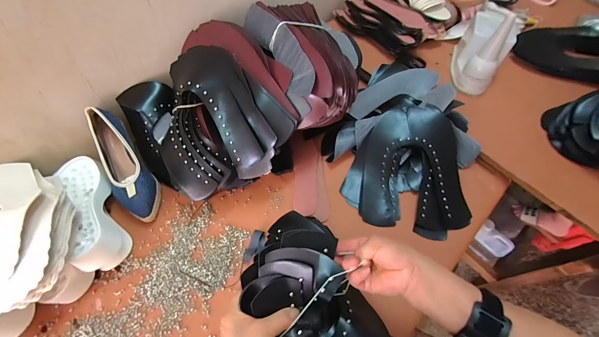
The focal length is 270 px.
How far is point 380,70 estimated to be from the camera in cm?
71.3

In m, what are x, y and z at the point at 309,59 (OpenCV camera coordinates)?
(0.018, -0.196, 0.484)

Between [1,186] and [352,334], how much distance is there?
24.74 inches

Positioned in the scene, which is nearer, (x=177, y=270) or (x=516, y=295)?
(x=177, y=270)

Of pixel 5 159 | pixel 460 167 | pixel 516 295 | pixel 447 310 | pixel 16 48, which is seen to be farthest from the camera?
pixel 516 295

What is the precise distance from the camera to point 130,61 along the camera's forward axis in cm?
53.6

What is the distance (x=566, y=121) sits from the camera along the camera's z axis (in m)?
0.636

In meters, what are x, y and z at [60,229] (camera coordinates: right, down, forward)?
(-0.348, 0.089, 0.395)

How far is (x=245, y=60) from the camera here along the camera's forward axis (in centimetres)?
53.2

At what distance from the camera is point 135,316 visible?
17.99 inches

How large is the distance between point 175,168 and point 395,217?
1.444ft

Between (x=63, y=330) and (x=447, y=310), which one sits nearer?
(x=447, y=310)

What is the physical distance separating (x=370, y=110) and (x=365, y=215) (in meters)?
0.256

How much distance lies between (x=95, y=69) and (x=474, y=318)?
693 millimetres

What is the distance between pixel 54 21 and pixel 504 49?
91.6cm

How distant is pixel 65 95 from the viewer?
487 millimetres

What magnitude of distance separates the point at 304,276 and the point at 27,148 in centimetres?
55.5

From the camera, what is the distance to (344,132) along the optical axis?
0.619 meters

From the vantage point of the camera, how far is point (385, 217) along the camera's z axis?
0.554m

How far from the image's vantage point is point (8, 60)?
408mm

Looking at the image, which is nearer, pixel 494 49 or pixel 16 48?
pixel 16 48

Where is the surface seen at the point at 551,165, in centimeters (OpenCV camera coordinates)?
(60.9, -0.6, 65.4)

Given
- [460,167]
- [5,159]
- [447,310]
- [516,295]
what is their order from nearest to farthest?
[447,310]
[5,159]
[460,167]
[516,295]
